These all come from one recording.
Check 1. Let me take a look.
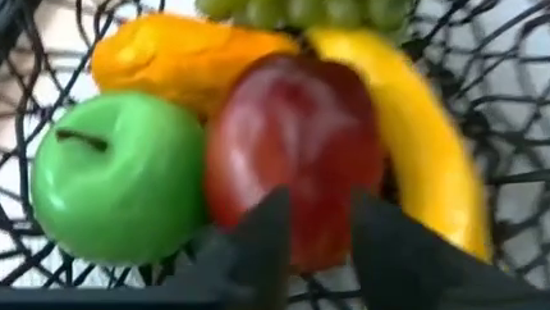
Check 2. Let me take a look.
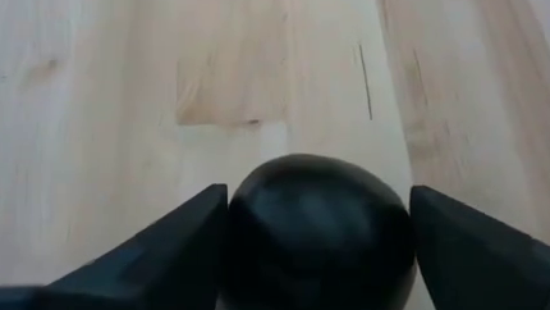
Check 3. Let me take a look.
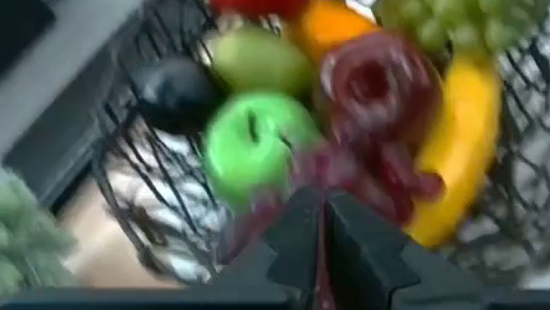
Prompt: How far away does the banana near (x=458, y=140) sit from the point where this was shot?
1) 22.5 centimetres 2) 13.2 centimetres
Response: 1)

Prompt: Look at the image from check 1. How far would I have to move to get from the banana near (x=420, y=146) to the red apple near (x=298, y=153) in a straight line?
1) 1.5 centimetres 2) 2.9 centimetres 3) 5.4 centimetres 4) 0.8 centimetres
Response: 3)

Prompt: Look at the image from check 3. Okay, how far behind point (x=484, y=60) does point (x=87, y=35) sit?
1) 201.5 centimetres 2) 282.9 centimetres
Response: 1)

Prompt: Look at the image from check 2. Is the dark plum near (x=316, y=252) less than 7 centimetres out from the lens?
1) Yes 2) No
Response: 2)

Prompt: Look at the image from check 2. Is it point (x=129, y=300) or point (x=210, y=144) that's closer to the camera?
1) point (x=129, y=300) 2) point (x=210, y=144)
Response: 1)

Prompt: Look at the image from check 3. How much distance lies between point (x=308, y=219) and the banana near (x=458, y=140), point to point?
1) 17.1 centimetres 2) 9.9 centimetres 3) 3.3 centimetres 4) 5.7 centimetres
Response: 1)

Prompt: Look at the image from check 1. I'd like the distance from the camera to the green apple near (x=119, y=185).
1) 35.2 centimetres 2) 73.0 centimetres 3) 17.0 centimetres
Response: 3)

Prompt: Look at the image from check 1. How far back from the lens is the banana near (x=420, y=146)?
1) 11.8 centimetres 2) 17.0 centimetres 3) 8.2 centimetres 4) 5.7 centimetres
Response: 2)

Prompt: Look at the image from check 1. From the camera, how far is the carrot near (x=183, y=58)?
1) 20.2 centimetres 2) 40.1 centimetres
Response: 1)

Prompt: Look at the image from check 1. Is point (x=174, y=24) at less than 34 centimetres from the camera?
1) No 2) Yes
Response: 2)

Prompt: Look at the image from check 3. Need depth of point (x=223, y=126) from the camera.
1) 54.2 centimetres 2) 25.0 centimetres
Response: 2)

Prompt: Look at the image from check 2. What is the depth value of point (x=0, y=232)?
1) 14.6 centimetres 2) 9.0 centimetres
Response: 1)

